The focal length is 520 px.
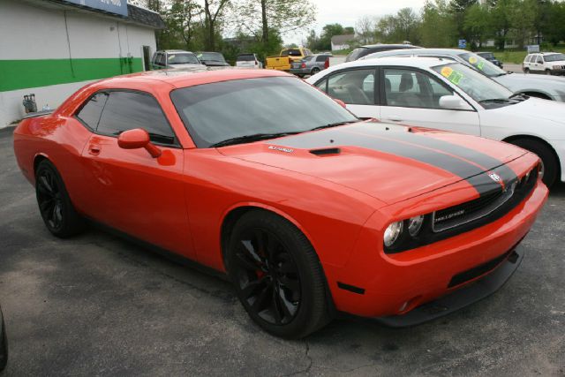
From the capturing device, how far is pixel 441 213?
8.37ft

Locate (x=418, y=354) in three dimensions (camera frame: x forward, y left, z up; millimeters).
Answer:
(2727, -710, -870)

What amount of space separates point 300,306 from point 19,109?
13.7m

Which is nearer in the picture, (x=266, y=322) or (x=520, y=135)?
(x=266, y=322)

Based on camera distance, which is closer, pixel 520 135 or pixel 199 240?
pixel 199 240

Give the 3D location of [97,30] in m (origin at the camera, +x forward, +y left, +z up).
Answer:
(20.12, 7.15, 6.11)

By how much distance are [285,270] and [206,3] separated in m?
41.7

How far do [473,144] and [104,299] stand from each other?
2.65 meters

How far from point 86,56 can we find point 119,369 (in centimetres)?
1850

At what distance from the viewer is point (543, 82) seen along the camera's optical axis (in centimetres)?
887

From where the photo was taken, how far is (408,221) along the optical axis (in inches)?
95.3

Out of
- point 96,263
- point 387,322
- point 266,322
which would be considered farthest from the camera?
point 96,263

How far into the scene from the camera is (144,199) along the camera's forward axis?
3.60 metres

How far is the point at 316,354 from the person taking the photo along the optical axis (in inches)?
109

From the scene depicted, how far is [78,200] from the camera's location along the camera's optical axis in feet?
14.5

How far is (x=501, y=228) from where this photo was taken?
8.95 ft

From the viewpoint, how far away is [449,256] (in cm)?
245

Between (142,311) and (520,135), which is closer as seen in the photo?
(142,311)

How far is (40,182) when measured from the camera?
4.93m

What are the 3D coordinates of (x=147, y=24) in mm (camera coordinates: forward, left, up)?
(25797, 6675, 8142)

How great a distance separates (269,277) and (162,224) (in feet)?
3.24

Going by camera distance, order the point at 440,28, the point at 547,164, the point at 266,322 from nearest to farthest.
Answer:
the point at 266,322 → the point at 547,164 → the point at 440,28

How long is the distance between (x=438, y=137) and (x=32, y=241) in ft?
12.3
